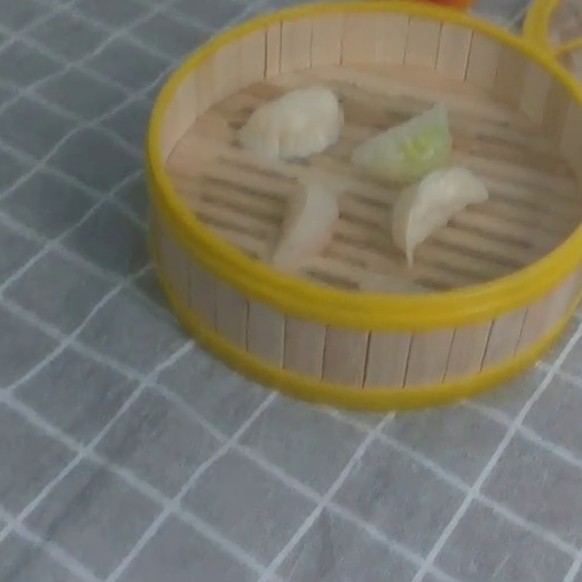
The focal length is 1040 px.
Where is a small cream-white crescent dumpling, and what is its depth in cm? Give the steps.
Pixel: (292, 127)
Edge pixels: (240, 143), (340, 110)
Apparent size = sqrt((340 - 240)**2 + (143 - 110)**2) = 105 px
Real size ~ 5.4 cm
Depth = focal length * real size / apparent size = 1040 * 5.4 / 105 = 53.5 cm
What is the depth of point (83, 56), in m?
0.64
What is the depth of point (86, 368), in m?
0.47
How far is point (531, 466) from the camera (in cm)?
44.3
